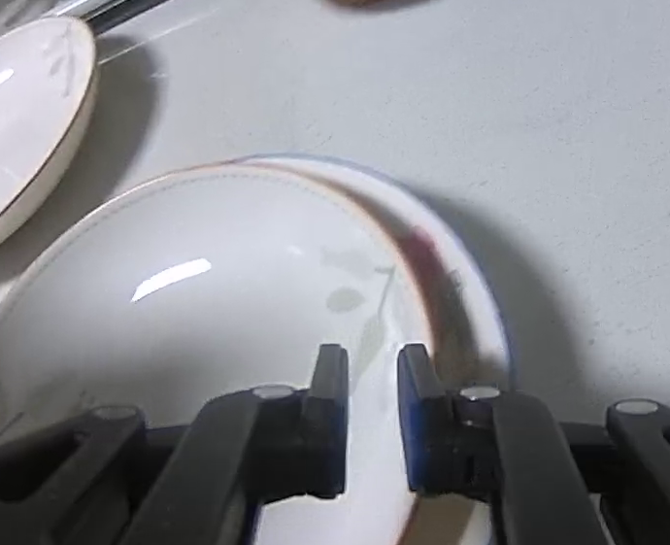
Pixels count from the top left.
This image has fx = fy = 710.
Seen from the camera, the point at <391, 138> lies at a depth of 0.284 metres.
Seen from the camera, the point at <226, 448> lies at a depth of 0.082 metres.
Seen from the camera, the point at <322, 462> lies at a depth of 0.098 metres.
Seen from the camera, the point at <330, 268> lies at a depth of 0.226 metres.
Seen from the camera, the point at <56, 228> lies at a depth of 0.339 metres.
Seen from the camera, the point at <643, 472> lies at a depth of 0.075 metres.
